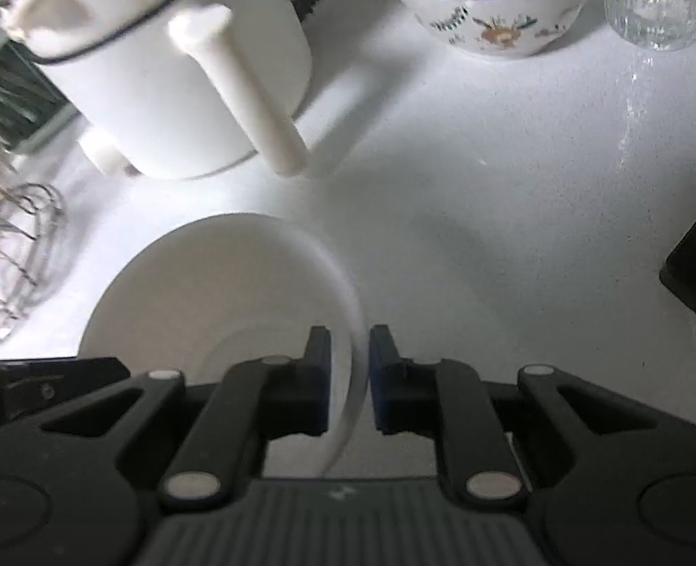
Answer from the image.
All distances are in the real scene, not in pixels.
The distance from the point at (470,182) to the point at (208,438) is 9.4 inches.
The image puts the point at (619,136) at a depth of 10.3 inches.
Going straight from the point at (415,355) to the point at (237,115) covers 5.9 inches.
